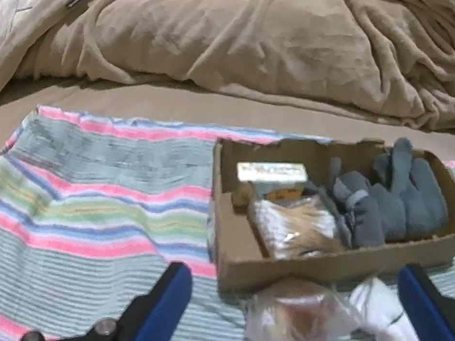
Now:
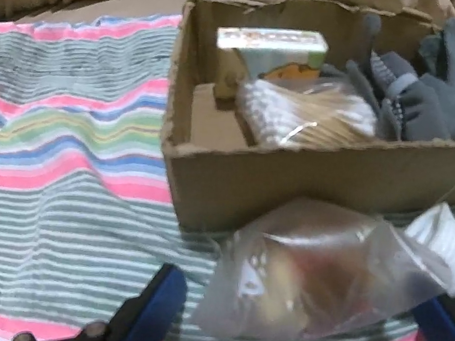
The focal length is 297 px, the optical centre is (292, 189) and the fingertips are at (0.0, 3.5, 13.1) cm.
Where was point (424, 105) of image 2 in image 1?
[367, 215]
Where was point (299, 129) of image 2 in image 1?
[289, 237]
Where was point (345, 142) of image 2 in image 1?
[316, 242]
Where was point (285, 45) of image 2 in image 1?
[280, 178]
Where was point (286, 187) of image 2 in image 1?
[282, 273]
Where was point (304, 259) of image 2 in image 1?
[291, 310]
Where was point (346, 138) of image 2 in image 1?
[317, 239]
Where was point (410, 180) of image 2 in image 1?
[354, 266]
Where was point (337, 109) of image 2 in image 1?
[311, 221]
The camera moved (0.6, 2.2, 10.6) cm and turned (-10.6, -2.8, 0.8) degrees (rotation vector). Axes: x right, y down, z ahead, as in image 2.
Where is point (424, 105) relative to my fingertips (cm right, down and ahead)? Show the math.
Same point in image 1: (367, 215)
Lens distortion: too large to triangulate
Depth ≈ 15.4 cm
Right of the camera ≈ 7.6 cm
Down from the camera ≈ -4.8 cm
From the fingertips = (right, down, depth) - fingertips = (7.6, -4.8, 15.4) - (0.0, 3.5, 13.1) = (7.6, -8.3, 2.3) cm
Between the fingers? no
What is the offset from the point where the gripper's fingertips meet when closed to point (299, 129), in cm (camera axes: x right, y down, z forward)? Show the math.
Same point in image 1: (289, 237)
Lens distortion: small
With the camera's turn undone = (289, 237) rotated by (10.6, 2.8, -0.8) degrees = (304, 182)
Parallax in y = 182 - 129 = 53 px
Pixels from centre = 182 - 189 = -7 px
Depth = (focal length * move down - pixels from centre * move ahead) / parallax = (297 * 2.2 - (-7) * 10.6) / 53 = (653.4 - (-74.2)) / 53 = 727.6 / 53 = 13.7 cm
Right of the camera = (x - centre x) * depth / focal length = (299 - 292) * 13.7 / 297 = 0.3 cm
Down from the camera = (y - centre y) * depth / focal length = (129 - 189) * 13.7 / 297 = -2.8 cm
From the fingertips = (right, down, depth) - fingertips = (0.3, -2.8, 13.7) - (0.0, 3.5, 13.1) = (0.3, -6.3, 0.6) cm
Between the fingers? no
